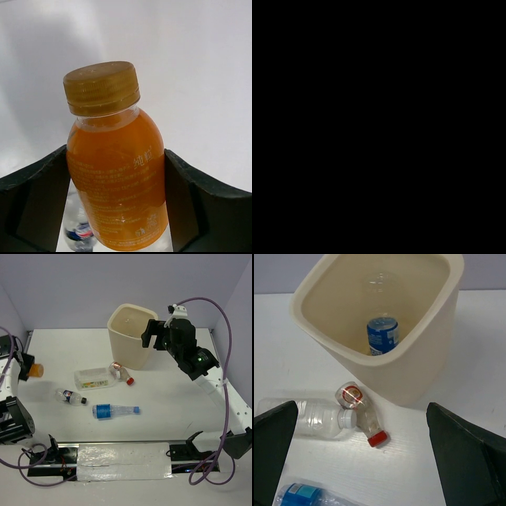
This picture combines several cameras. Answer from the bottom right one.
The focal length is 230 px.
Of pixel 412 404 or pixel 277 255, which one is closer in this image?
pixel 412 404

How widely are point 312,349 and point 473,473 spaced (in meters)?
0.583

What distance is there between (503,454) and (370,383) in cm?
31.5

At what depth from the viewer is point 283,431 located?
127mm

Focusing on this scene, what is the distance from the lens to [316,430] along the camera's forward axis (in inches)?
18.25

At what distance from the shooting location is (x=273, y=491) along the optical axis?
115 millimetres

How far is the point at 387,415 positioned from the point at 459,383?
6.64 inches

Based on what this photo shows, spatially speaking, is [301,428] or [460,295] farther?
[460,295]

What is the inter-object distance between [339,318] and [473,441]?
0.363m

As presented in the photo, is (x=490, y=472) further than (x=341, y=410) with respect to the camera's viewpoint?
No

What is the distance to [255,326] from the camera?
2.297ft

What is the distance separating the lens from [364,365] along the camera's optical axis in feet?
0.868

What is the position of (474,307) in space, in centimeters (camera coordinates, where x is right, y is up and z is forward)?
(22.5, 17.2, 54.8)

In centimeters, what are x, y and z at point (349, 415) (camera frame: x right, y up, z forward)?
(-6.3, -7.2, 46.6)

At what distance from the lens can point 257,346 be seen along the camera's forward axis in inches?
26.29

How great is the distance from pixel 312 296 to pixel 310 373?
0.282 meters

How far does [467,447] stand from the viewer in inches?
3.56

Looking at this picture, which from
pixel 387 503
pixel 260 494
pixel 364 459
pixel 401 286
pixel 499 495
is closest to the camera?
pixel 499 495

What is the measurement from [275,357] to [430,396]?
1.449 feet

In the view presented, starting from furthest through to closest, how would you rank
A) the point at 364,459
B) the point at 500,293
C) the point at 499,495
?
the point at 500,293 > the point at 364,459 > the point at 499,495

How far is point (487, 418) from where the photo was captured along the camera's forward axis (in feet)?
1.498

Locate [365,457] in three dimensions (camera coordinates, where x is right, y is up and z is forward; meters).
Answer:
(-0.032, -0.165, 0.485)

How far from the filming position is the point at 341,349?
10.85 inches
